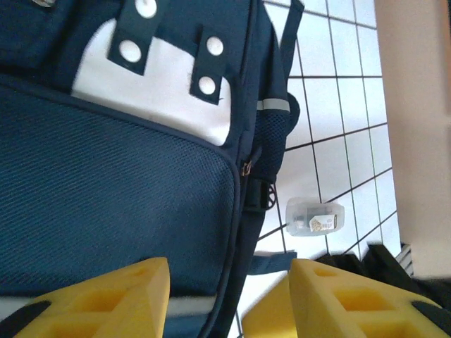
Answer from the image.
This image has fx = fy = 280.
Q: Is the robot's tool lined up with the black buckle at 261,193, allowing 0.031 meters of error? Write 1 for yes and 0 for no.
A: 0
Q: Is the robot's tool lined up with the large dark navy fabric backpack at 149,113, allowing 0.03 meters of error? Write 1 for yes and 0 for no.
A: 0
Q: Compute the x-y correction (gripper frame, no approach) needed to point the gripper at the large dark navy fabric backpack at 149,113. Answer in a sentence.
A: It's 0.053 meters to the left and 0.023 meters up.
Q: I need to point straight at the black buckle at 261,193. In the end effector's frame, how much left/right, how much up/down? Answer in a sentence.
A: In the tool frame, pointing the fingers straight at the black buckle at 261,193 calls for a shift of 0.033 meters to the right and 0.068 meters down.
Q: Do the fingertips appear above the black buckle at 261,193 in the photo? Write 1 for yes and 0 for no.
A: 0.
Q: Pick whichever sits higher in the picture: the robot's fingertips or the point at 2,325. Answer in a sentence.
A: In the picture, the robot's fingertips appear higher than the point at 2,325.
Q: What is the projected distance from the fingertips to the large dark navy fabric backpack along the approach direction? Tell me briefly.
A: 0.120 meters in the pointing direction.
